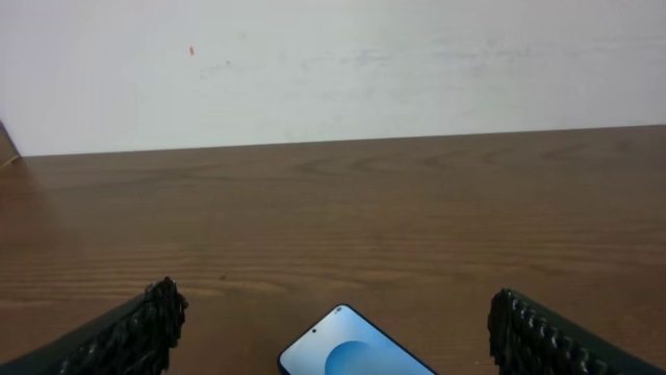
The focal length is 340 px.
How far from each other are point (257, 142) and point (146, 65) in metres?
0.210

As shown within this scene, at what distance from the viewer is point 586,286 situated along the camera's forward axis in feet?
1.012

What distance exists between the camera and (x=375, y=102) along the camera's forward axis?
1.920 ft

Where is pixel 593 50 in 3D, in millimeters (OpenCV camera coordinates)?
(434, -231, 564)

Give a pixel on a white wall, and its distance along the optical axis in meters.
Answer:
(333, 63), 0.547 meters

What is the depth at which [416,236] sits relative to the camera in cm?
37.9

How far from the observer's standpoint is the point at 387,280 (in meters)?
0.325

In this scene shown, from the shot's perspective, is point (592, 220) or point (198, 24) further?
point (198, 24)

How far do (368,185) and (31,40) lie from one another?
0.550 m

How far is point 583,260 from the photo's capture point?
337mm

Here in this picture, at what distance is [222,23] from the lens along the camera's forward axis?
20.00 inches

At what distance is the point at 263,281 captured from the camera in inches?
12.94

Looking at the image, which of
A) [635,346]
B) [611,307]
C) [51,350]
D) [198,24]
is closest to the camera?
[51,350]

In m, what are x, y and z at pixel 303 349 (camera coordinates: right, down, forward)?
(-0.025, 0.122, 0.255)

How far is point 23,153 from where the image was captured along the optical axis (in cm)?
59.5

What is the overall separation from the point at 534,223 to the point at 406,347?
0.234 metres

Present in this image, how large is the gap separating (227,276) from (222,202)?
0.466 ft

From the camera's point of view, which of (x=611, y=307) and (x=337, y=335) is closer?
(x=337, y=335)
